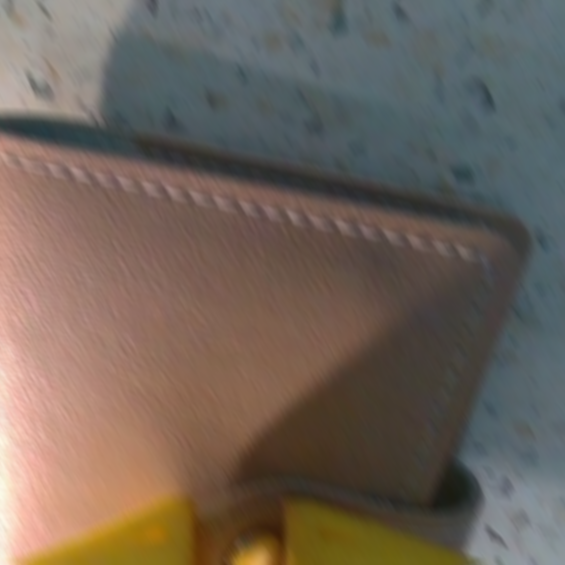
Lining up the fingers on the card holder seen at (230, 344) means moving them 0.2 cm to the left and 3.1 cm up.
